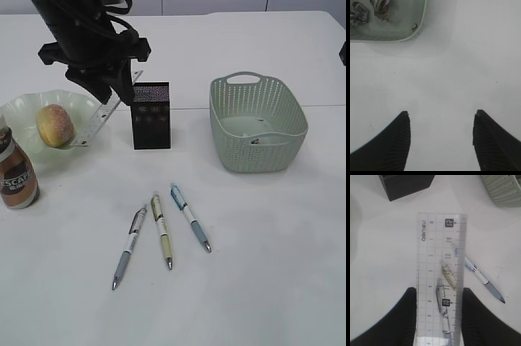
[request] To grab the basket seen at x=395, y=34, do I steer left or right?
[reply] Left.
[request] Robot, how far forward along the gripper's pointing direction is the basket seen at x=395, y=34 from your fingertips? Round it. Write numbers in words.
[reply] Twenty-one centimetres.
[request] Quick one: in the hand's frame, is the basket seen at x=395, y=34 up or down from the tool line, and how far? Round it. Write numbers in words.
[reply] Two centimetres up.
